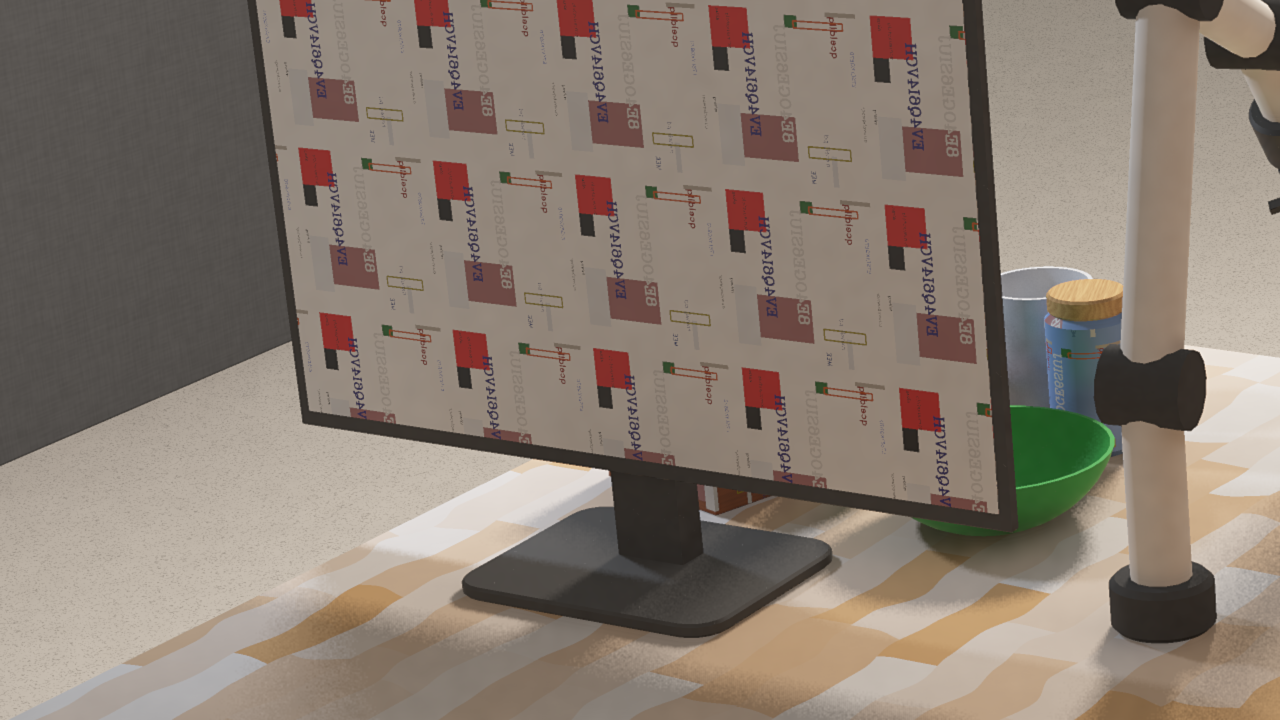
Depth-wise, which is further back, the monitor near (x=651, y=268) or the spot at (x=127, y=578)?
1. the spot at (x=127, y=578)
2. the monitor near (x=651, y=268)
1.
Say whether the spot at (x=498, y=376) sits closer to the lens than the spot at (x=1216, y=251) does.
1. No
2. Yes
2.
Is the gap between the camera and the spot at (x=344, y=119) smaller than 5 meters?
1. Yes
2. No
1.
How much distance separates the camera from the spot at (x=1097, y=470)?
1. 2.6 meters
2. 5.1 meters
1.
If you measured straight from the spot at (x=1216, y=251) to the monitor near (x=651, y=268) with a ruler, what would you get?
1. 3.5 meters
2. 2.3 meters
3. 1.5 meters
1.
